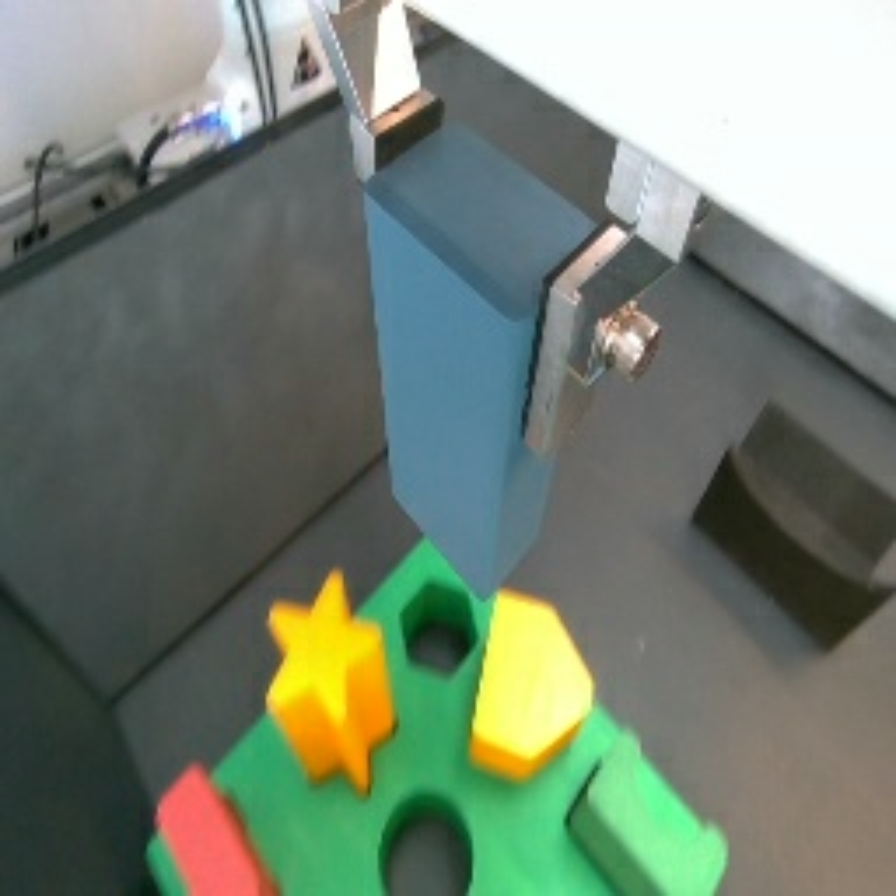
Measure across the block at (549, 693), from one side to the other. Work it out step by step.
Actual size ≈ 6.1 cm
Opposite edges: (480, 679), (594, 702)
Size in the image = sqrt((594 - 480)^2 + (702 - 679)^2) = 116 px
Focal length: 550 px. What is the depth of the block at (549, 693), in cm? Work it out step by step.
Distance from the camera = focal length * actual size / size in the image = 550 * 6.1 / 116 = 28.9 cm
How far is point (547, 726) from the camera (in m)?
0.285
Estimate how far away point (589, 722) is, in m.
0.335
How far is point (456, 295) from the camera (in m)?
0.123
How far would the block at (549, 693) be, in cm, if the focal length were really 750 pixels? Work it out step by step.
Distance from the camera = focal length * actual size / size in the image = 750 * 6.1 / 116 = 39.4 cm
